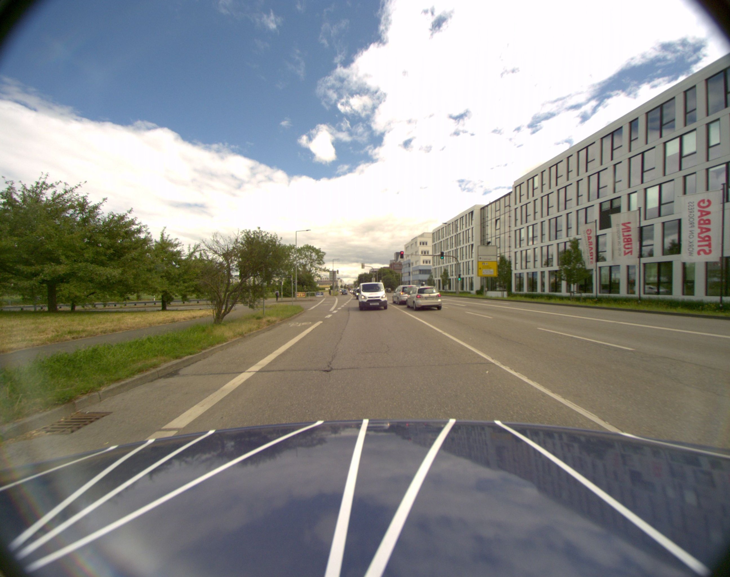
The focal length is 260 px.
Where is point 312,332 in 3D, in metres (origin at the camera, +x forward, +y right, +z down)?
(10.00, -2.09, 1.60)

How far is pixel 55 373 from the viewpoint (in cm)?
427

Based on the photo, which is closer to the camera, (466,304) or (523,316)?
(523,316)

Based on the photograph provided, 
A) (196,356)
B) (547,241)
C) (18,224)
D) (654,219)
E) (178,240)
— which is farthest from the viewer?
(547,241)

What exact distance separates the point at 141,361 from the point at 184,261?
66.6 ft

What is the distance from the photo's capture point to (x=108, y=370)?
4.46 m

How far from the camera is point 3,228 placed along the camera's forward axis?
32.4ft

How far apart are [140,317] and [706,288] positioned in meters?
39.1

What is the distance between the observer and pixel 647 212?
2429 cm

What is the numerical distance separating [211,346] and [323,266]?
6162 cm

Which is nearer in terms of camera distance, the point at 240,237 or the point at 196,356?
the point at 196,356

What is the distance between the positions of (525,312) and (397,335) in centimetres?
921

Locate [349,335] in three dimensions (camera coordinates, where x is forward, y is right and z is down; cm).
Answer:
(909, -58, 157)

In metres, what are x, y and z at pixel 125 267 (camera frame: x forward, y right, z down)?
(13.36, -12.54, -1.24)

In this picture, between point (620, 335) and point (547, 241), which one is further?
point (547, 241)

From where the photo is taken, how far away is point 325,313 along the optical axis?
18.0 metres

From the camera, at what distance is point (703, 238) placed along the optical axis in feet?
48.7

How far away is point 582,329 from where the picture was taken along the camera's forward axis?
871 cm

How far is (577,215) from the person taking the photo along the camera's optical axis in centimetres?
3088

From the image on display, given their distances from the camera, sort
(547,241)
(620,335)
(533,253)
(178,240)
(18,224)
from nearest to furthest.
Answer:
(620,335), (18,224), (178,240), (547,241), (533,253)

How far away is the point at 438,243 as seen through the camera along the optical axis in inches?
2902

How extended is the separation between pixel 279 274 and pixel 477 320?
29.6 feet

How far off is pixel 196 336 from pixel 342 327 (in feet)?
17.3
